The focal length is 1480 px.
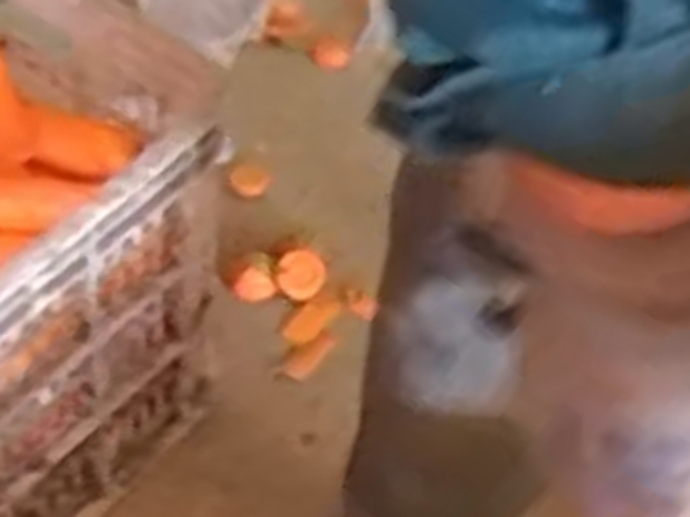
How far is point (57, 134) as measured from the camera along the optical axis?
917 millimetres

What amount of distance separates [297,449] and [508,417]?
0.362 m

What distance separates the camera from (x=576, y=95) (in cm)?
37.9

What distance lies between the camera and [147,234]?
0.864 metres

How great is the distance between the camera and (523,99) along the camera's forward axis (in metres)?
0.388

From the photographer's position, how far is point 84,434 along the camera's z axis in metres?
0.915

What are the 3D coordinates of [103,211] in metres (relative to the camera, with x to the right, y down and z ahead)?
(-0.129, -0.025, 0.788)

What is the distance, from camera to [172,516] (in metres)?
0.996

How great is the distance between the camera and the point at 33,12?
1017mm

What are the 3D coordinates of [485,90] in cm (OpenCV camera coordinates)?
(3.4, -4.2, 38.8)

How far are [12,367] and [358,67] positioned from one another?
0.597 m

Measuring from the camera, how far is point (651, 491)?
0.422m

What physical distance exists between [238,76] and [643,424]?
89.3 centimetres

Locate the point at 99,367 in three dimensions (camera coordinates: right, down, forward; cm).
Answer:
(-15.1, 6.7, 90.0)

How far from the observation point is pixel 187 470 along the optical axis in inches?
39.90

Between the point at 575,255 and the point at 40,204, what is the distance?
546 mm

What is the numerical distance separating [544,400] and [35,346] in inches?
17.37
